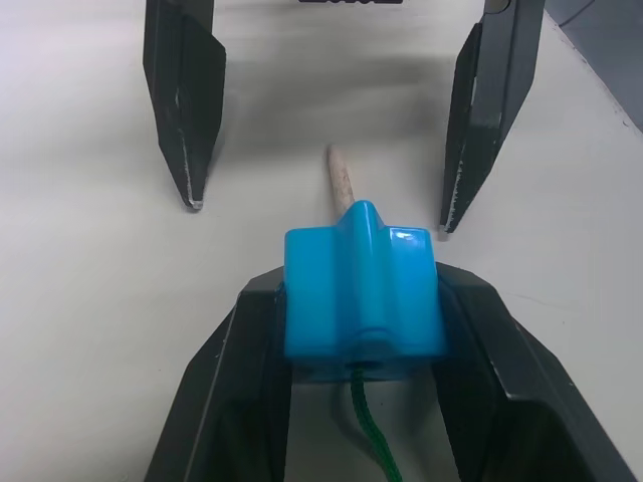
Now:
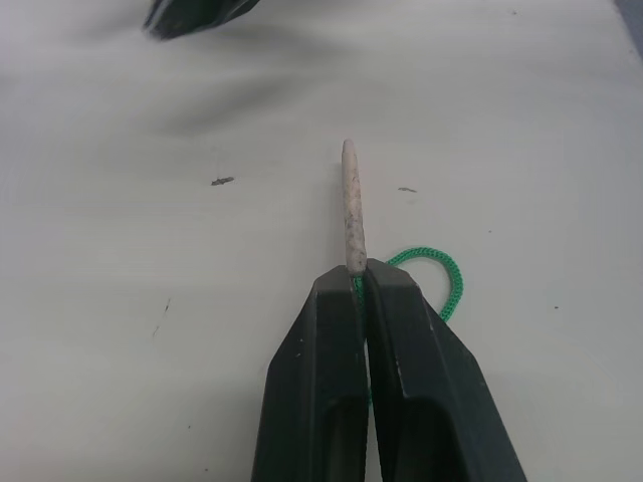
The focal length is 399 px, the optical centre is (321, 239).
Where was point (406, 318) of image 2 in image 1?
on the gripper
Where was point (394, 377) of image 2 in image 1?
on the gripper
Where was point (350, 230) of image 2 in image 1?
moved
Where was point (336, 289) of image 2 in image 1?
on the gripper
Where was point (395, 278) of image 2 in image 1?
on the gripper
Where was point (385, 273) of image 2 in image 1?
on the gripper
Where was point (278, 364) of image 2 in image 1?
on the gripper
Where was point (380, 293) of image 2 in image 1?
on the gripper
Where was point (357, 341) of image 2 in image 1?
on the gripper
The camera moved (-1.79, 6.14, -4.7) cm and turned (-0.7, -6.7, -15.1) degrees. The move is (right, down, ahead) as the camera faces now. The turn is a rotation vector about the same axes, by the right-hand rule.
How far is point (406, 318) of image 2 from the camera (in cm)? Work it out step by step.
Same point in image 1: it moves with the camera, so can't triangulate
Depth ≈ 6.8 cm
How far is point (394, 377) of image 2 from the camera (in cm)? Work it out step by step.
Same point in image 1: it moves with the camera, so can't triangulate
Depth ≈ 6.1 cm
